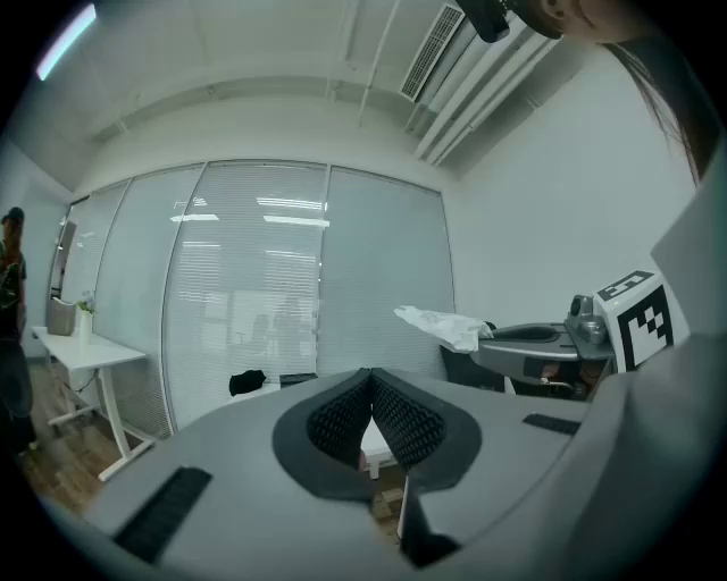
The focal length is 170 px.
Given the bag at (445,328) and the point at (309,194), return the one closer to the camera.
Answer: The bag at (445,328)
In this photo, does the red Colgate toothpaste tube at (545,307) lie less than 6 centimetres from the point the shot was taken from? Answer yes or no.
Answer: Not found
